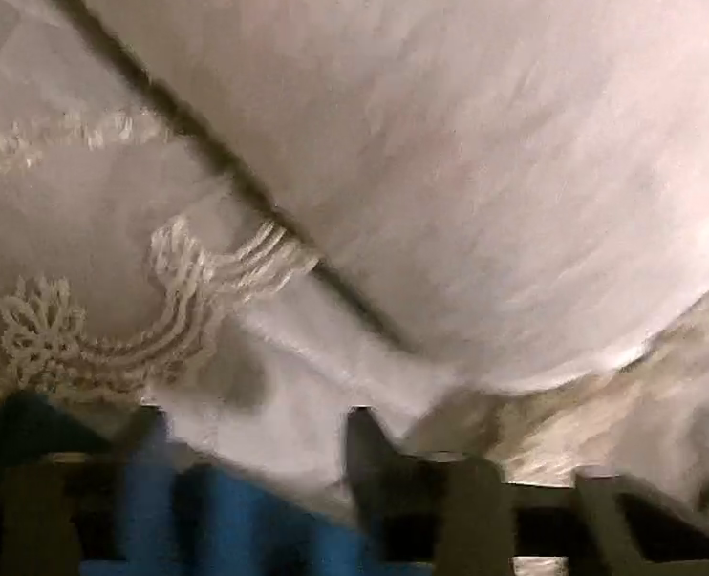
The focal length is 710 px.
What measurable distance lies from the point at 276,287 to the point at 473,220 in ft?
0.22

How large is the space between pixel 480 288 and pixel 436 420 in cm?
7.6

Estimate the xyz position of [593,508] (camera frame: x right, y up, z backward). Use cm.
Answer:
(3.3, -2.9, -8.9)

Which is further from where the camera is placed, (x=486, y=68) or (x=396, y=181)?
(x=396, y=181)

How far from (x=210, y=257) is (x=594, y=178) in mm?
104

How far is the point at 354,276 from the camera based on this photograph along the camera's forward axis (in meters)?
0.20

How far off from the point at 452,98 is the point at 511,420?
4.93 inches

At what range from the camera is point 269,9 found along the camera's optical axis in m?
0.15

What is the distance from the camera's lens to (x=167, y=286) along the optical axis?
180 millimetres

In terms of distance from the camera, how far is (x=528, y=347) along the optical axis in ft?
0.61

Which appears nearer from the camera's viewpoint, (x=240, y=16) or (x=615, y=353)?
(x=240, y=16)

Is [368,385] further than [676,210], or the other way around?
[368,385]

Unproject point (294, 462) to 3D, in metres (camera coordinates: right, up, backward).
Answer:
(-0.016, -0.048, -0.190)

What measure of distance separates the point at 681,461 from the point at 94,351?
210mm

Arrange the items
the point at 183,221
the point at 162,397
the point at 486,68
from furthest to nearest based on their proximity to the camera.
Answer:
the point at 183,221 → the point at 162,397 → the point at 486,68

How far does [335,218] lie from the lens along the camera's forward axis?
0.612 feet

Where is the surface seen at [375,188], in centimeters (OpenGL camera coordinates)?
(0.5, 2.4, -17.1)

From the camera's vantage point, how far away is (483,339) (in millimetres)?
191

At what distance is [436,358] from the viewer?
213mm

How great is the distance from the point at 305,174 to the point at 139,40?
6.7 centimetres

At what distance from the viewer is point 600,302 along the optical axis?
0.548 feet

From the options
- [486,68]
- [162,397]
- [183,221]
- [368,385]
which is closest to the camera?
[486,68]

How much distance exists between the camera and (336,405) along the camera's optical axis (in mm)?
210
